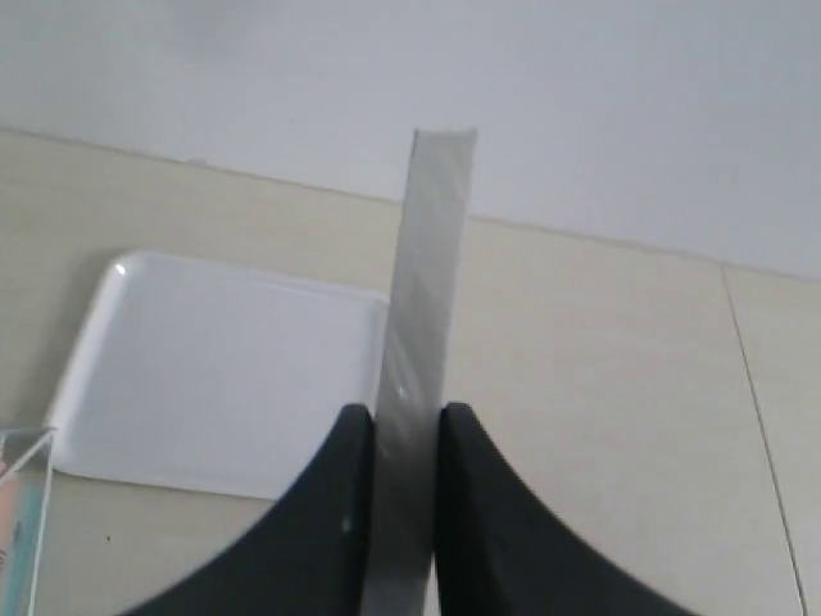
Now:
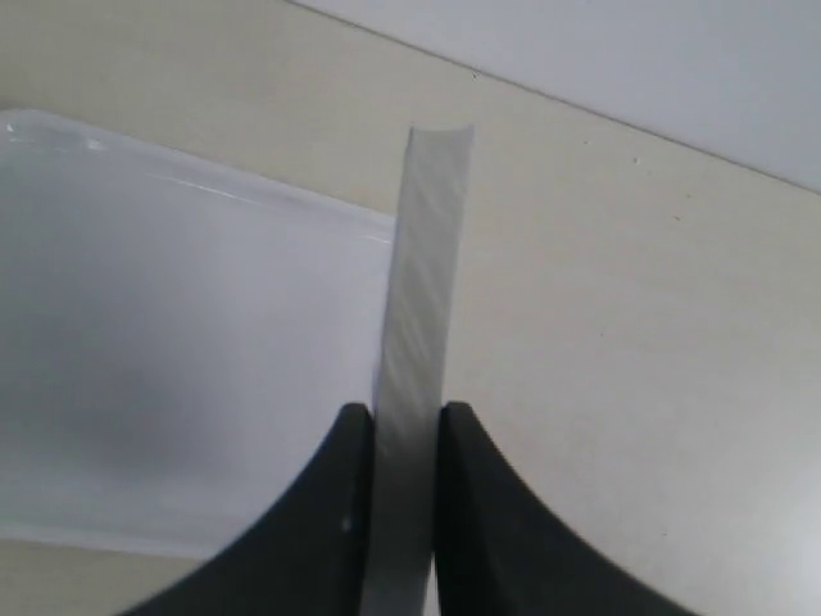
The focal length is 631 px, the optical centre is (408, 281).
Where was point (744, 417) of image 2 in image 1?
[649, 411]
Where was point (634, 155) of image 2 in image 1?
[529, 241]
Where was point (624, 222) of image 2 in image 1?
[528, 283]
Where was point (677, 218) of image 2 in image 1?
[570, 278]
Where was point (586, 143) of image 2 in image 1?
[493, 237]
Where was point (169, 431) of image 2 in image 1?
[224, 426]
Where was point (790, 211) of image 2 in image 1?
[662, 266]
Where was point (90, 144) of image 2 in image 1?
[174, 266]
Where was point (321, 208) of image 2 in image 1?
[313, 289]
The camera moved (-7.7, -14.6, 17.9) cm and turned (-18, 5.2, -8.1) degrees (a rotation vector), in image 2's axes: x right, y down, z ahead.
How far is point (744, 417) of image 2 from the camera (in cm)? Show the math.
Same point in image 1: (649, 411)
Lens distortion: small
Corrected for the turn = (649, 411) rotated by (18, -5.2, 8.1) degrees = (575, 237)
Parallax in y = 237 - 417 = -180 px
Pixels from centre = 237 - 281 = -44 px
Depth = (focal length * move down - pixels from centre * move ahead) / parallax = (631 * (-14.6) - (-44) * 17.9) / (-180) = (-9212.6 - (-787.6)) / (-180) = -8425 / (-180) = 46.8 cm
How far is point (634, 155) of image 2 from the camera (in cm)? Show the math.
Same point in image 1: (529, 241)
Lens distortion: small
Corrected for the turn = (529, 241) rotated by (18, -5.2, 8.1) degrees = (496, 49)
Parallax in x = 496 - 634 = -138 px
Pixels from centre = 496 - 408 = 88 px
Depth = (focal length * move right - pixels from centre * move ahead) / parallax = (631 * (-7.7) - 88 * 17.9) / (-138) = (-4858.7 - 1575.2) / (-138) = -6433.9 / (-138) = 46.6 cm
